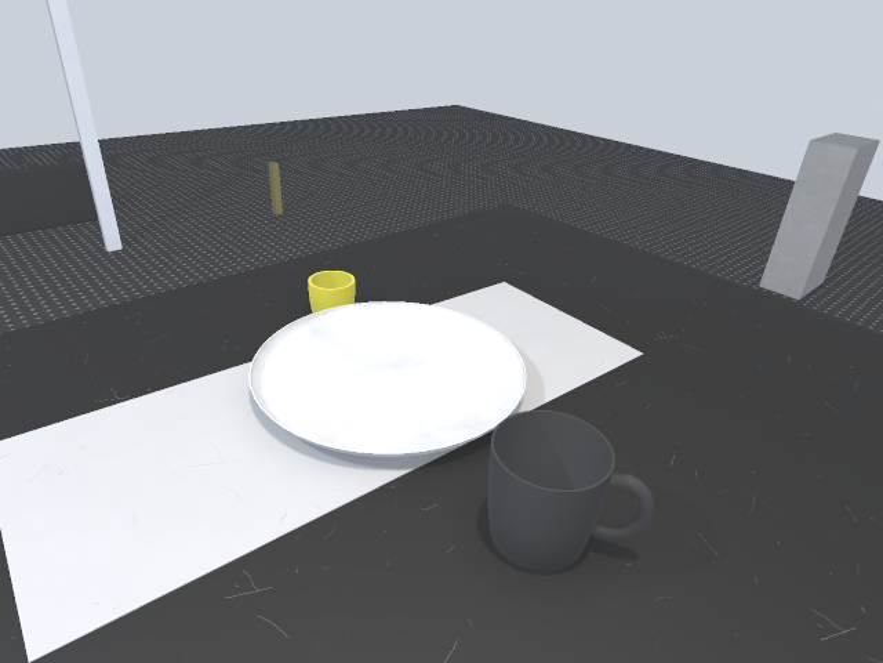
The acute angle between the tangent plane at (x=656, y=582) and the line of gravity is 90°.
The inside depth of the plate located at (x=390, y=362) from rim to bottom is 1.8 centimeters.
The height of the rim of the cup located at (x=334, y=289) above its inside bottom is 3.2 centimeters.
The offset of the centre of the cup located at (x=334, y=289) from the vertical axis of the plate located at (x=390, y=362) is 17.2 centimeters.
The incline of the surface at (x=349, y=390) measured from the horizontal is 0°.
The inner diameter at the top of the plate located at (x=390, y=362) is 27.5 centimeters.
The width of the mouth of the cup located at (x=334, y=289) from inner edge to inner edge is 5.0 centimeters.
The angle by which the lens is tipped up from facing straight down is 60°.
